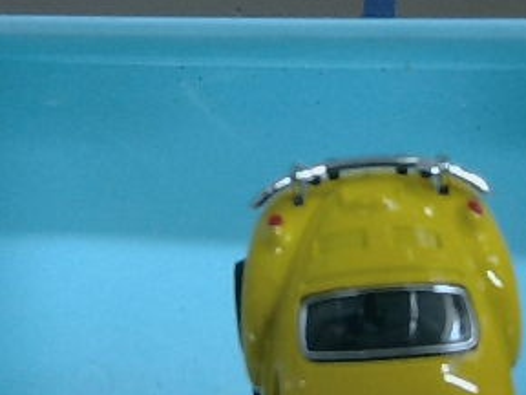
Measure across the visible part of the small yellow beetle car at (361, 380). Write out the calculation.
Actual size: about 4.1 cm
Opposite edges: (253, 382), (511, 378)
Apparent size = sqrt((511 - 253)^2 + (382 - 378)^2) = 258 px
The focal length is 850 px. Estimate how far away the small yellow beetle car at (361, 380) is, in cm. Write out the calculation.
Depth = focal length * actual size / apparent size = 850 * 4.1 / 258 = 13.5 cm
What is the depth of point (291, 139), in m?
0.275
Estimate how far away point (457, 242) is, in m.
0.135
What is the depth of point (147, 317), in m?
0.293
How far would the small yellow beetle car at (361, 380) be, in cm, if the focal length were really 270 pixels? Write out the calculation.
Depth = focal length * actual size / apparent size = 270 * 4.1 / 258 = 4.3 cm
